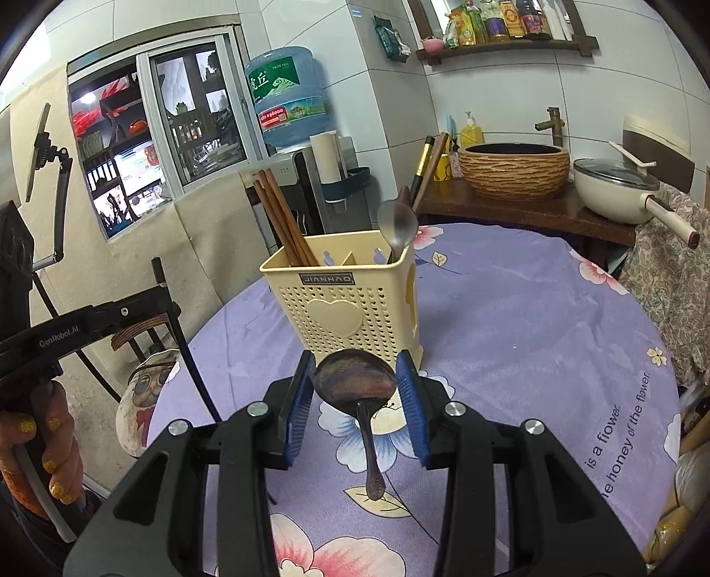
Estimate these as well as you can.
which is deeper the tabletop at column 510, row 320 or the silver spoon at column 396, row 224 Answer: the tabletop
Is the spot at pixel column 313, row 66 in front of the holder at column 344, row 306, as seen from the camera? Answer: no
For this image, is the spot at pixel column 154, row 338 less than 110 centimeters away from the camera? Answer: yes
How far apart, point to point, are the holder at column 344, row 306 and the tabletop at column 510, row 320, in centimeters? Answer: 22.8 centimeters
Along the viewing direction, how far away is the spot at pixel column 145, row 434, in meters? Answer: 0.393 meters
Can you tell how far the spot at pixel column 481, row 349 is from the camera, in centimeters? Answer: 29.5 centimeters
